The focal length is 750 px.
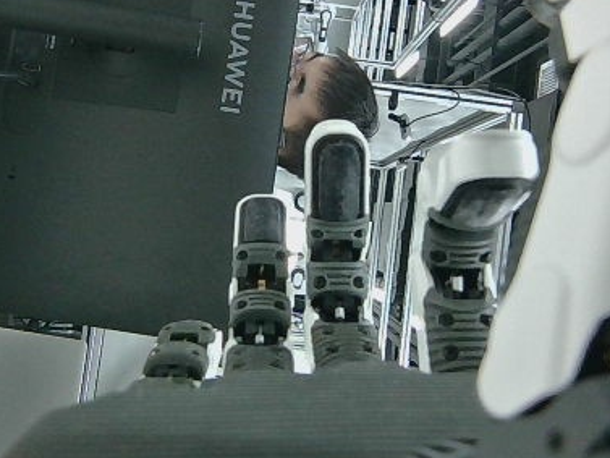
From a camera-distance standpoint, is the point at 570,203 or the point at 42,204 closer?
the point at 570,203

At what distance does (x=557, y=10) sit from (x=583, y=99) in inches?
0.61

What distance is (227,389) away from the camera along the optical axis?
12.2 centimetres

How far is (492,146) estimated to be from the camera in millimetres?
169

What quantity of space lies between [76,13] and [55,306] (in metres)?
0.27

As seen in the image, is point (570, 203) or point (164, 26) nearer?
point (570, 203)

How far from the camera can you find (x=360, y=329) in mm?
210

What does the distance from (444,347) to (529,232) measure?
79mm

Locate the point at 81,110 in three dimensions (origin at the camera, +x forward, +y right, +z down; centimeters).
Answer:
(69.4, -21.0, -11.1)

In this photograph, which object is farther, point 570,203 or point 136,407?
point 136,407

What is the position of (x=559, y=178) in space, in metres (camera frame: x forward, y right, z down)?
(0.098, 0.033, -0.007)

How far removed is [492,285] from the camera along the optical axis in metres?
0.19

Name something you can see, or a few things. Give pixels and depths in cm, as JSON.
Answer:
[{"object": "black monitor", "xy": [133, 63], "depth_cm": 69.1}]

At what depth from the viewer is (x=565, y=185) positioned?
0.319 ft

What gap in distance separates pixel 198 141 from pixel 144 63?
0.09 metres

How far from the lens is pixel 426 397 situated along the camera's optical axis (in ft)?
0.38

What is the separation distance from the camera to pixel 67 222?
27.36 inches

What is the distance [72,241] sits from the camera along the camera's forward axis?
0.69 meters
